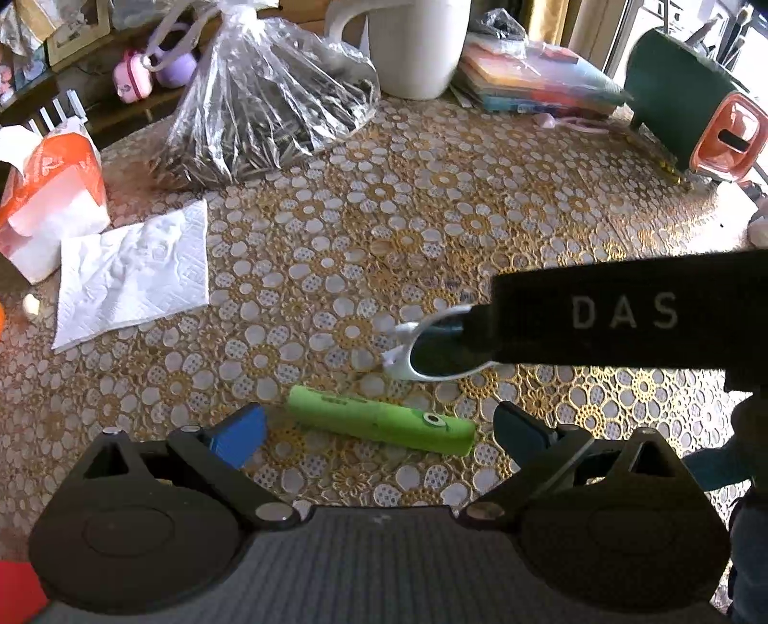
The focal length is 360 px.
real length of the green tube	81 mm
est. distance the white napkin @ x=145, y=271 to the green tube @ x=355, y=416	162 mm
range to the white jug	234 mm
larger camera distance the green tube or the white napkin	the white napkin
